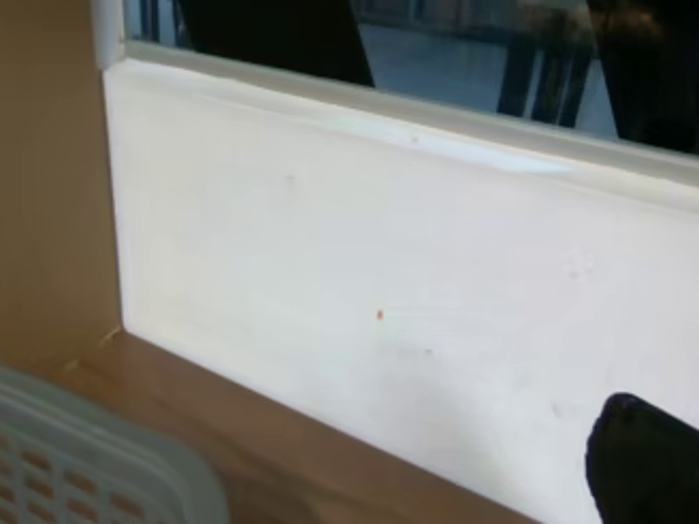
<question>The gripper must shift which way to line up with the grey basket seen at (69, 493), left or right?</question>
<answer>left</answer>
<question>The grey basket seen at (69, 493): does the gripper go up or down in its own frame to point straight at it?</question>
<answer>down</answer>
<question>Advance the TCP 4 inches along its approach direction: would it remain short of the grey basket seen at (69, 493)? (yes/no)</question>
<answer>yes</answer>
